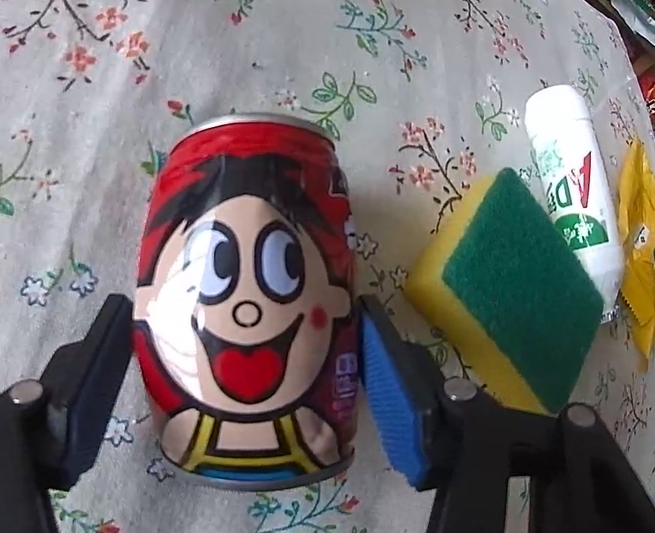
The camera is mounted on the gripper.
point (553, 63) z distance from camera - 245 millimeters
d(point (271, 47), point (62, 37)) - 79 millimeters
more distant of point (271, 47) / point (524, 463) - point (271, 47)
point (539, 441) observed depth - 79 millimeters
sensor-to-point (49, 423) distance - 67 millimeters
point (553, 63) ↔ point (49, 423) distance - 314 millimeters
